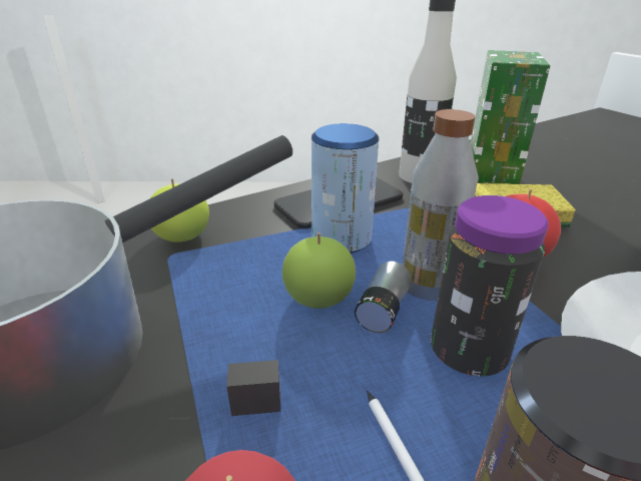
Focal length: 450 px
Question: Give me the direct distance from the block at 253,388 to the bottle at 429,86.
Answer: 42.9 cm

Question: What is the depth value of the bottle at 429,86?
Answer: 56.0 cm

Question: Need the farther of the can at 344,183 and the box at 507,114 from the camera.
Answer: the box

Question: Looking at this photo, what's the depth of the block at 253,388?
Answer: 29.6 cm

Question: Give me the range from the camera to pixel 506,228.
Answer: 27.6 cm

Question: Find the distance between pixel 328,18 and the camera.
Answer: 233.2 cm

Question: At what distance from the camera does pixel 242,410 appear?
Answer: 30.6 cm

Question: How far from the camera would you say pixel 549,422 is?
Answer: 17.9 cm

